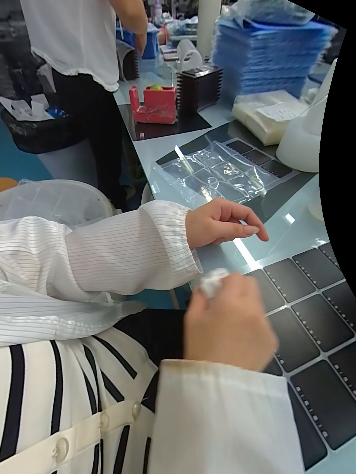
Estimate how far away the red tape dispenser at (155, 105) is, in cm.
53.5
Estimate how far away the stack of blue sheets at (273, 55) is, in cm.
60.6
